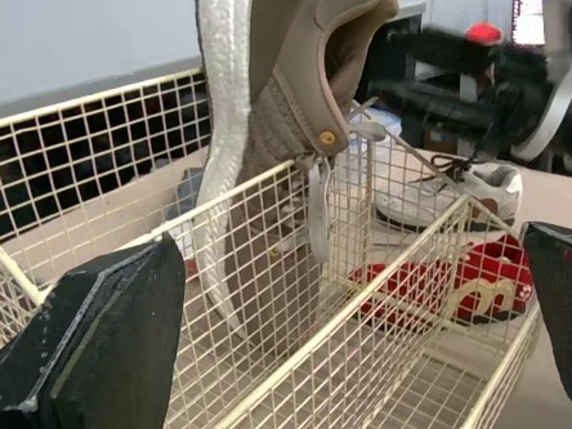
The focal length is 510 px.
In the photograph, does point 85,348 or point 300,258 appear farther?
point 300,258

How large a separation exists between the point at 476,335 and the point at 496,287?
4.2cm

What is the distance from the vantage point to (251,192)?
292 millimetres

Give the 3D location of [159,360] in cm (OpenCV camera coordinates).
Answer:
(-2.1, 2.4, 8.5)

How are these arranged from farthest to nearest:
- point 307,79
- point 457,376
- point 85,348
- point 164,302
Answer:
point 457,376, point 307,79, point 164,302, point 85,348

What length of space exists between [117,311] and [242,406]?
123mm

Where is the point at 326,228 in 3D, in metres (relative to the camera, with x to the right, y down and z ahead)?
(0.024, 0.008, 0.300)

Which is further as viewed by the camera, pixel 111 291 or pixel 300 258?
pixel 300 258

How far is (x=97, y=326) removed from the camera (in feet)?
0.213

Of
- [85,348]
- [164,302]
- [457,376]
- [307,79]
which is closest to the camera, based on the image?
[85,348]

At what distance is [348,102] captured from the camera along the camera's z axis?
0.314 m

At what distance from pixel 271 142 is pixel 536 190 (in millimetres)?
485

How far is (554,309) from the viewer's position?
0.290 feet

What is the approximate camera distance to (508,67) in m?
0.289

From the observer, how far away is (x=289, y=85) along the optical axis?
268 millimetres

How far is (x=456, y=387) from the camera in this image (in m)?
0.359

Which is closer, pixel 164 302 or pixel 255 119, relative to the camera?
pixel 164 302

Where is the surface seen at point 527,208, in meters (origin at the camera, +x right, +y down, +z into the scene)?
(0.288, -0.008, 0.593)

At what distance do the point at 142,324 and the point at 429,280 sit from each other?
330mm

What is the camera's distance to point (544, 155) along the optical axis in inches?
11.78

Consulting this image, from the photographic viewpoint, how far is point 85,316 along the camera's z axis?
2.60 inches

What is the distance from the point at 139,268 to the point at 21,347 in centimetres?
2.1

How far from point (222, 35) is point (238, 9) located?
0.017 m
